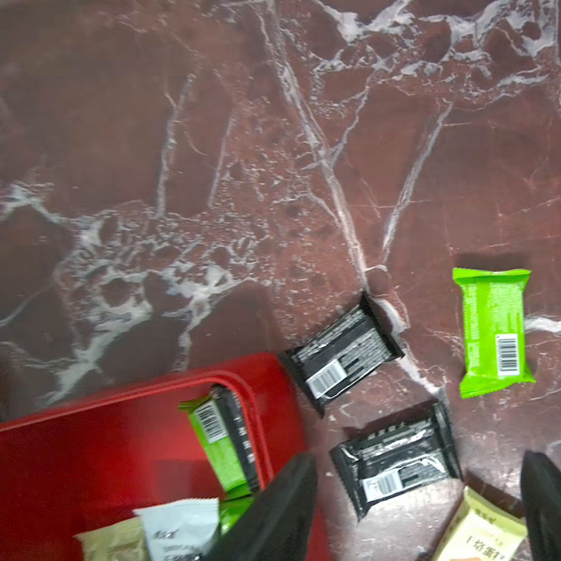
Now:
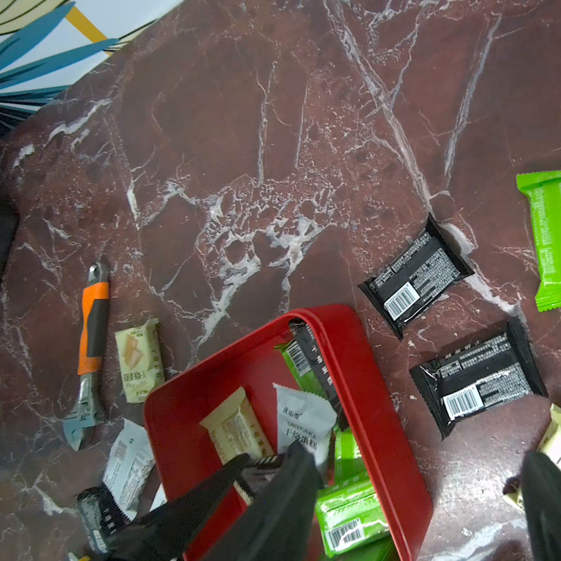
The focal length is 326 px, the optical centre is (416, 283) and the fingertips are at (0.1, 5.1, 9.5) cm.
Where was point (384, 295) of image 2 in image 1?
[308, 371]
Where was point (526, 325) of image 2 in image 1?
[448, 408]
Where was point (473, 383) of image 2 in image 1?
[395, 467]
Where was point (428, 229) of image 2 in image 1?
[361, 306]
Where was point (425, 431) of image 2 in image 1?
[339, 509]
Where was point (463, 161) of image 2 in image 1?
[403, 239]
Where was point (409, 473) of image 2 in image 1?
[319, 552]
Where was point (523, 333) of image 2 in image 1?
[445, 417]
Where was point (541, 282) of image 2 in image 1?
[466, 372]
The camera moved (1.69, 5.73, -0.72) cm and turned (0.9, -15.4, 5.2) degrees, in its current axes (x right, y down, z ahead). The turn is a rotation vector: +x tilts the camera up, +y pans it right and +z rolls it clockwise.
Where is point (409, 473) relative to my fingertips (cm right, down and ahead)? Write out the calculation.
Same point in image 1: (319, 552)
Lens distortion: small
Without the rotation = (319, 552) rotated by (-0.9, 15.4, -5.2) degrees = (433, 555)
Parallax in y = 555 - 473 = 82 px
Pixels from centre = 555 - 283 = 272 px
Depth = (focal length * move down - pixels from centre * move ahead) / parallax = (326 * 5.73 - 272 * (-0.72)) / 82 = (1867.98 - (-195.84)) / 82 = 2063.82 / 82 = 25.2 cm
Right of the camera ~ -0.5 cm
Down from the camera ~ 13.8 cm
From the fingertips = (right, down, depth) - fingertips = (-0.5, 13.8, 25.2) - (0.1, 5.1, 9.5) = (-0.6, 8.7, 15.7) cm
Between the fingers? no
